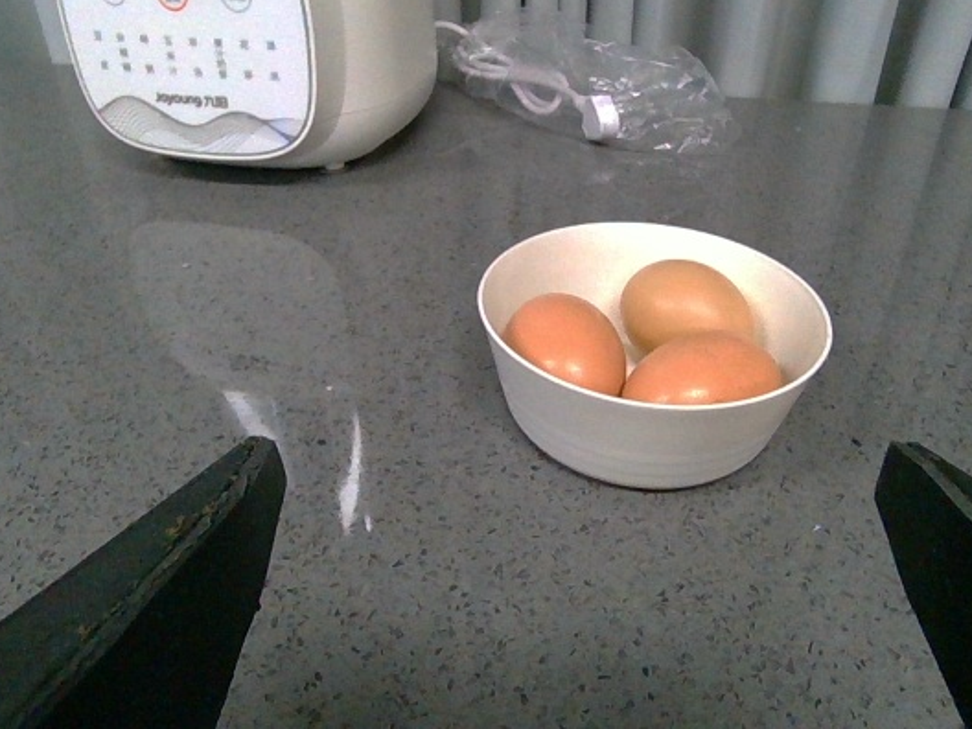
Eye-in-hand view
The straight-line distance between the gripper tips and the white bowl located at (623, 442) is twelve centimetres.
Ignoring sideways offset, the egg located at (556, 332) is ahead of the fingertips along the gripper's pointing direction by thirteen centimetres.
